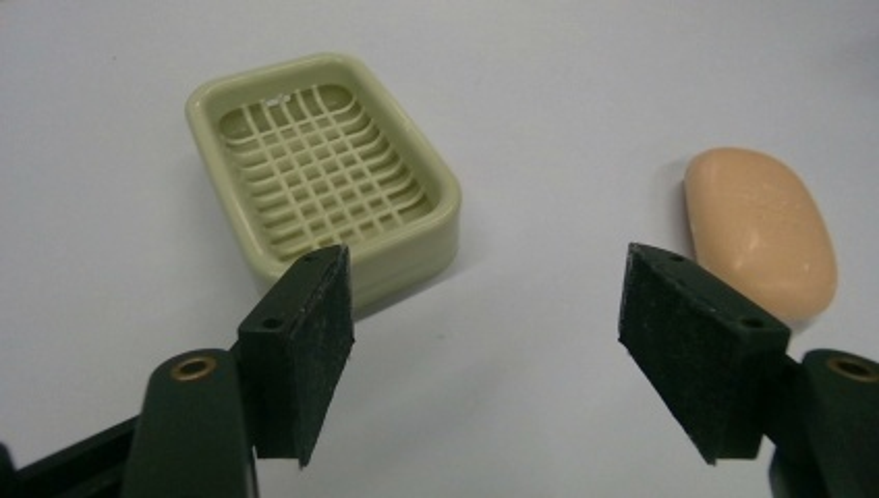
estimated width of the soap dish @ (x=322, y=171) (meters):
0.08
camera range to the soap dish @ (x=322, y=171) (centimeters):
20
